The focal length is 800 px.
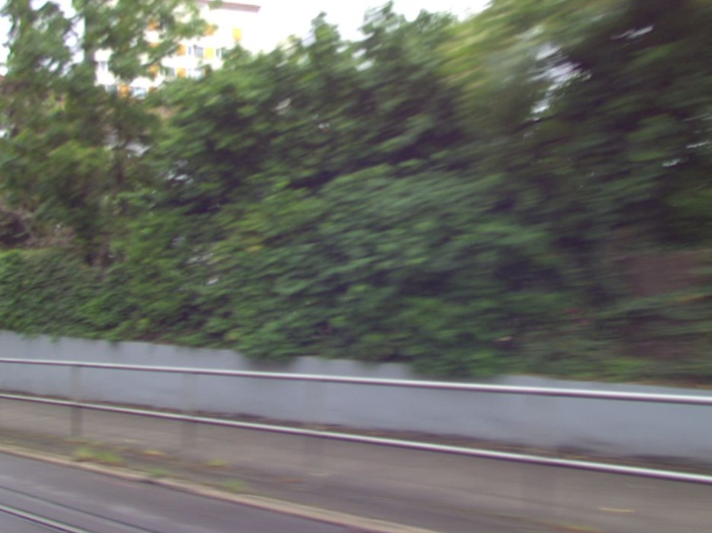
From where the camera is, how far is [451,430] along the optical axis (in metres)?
8.45

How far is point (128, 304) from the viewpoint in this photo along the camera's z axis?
12.5 m

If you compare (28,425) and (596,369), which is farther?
(28,425)

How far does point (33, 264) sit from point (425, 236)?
29.4 ft

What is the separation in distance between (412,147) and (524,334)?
2.60 meters

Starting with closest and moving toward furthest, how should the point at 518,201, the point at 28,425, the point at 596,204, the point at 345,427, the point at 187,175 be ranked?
the point at 596,204 → the point at 518,201 → the point at 345,427 → the point at 28,425 → the point at 187,175

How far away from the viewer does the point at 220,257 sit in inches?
429

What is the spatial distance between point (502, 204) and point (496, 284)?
0.89 meters

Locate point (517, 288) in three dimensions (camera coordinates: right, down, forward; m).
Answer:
(1.63, 0.23, 8.20)

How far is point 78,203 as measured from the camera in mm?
13924

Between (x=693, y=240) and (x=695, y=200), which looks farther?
(x=693, y=240)

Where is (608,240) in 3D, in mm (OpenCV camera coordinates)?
(2380, -232, 7747)

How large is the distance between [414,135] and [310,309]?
2.40 m

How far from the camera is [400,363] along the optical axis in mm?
8902

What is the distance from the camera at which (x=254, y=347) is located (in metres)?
10.2

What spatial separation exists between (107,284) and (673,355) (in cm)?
900

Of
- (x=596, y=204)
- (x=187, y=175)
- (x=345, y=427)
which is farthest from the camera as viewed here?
(x=187, y=175)

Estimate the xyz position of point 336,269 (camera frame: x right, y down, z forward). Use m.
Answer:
(-0.23, 0.04, 9.54)

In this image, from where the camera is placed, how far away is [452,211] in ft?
28.4

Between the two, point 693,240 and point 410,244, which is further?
point 410,244

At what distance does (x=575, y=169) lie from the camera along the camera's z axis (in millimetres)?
8176

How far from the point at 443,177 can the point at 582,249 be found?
1681 millimetres

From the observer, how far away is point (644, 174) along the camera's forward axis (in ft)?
24.0
